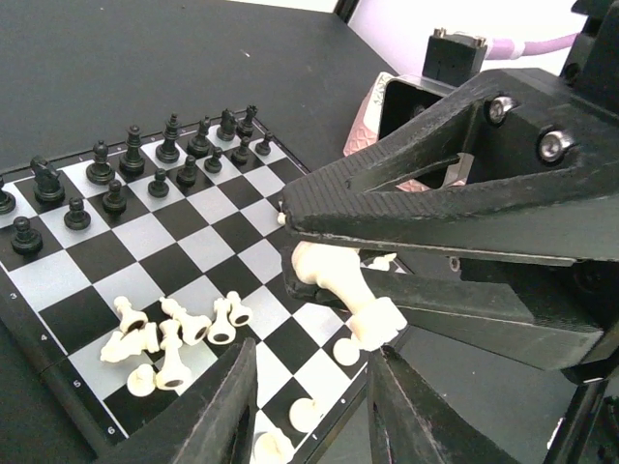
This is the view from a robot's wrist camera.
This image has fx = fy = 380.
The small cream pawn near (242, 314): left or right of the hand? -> Going by the photo, left.
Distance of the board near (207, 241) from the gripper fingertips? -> Close to 0.212 m.
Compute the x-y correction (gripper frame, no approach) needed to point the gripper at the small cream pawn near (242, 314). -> Shift 0.048 m to the left and 0.085 m down.
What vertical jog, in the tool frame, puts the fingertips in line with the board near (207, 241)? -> In the tool frame, the vertical correction needed to align with the board near (207, 241) is 0.059 m down.
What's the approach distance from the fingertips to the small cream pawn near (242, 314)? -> The small cream pawn near (242, 314): 0.131 m.
